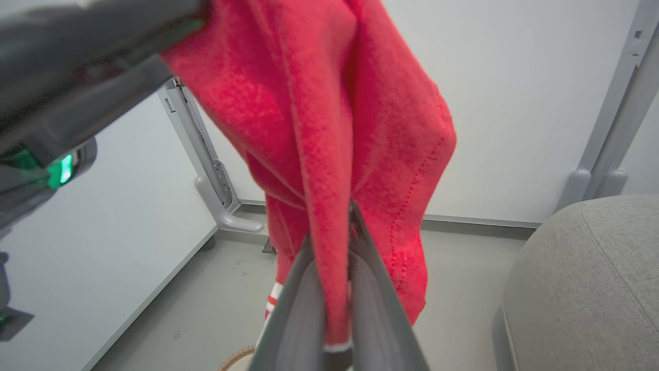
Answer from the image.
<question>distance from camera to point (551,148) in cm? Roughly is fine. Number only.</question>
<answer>52</answer>
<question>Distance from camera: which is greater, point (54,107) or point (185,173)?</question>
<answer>point (185,173)</answer>
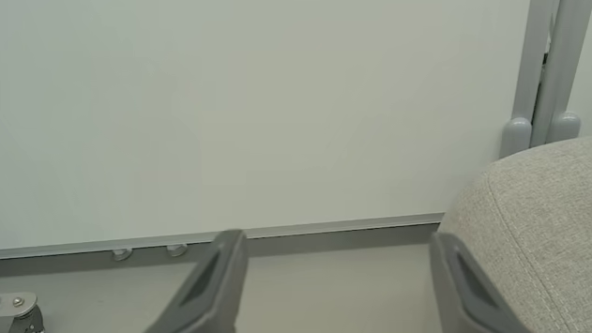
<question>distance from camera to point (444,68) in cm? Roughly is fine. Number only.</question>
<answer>61</answer>
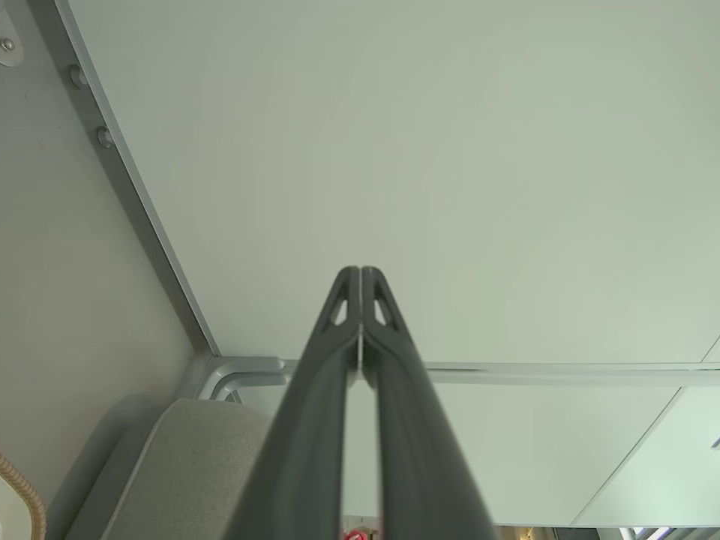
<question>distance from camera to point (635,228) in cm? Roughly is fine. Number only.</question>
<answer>61</answer>
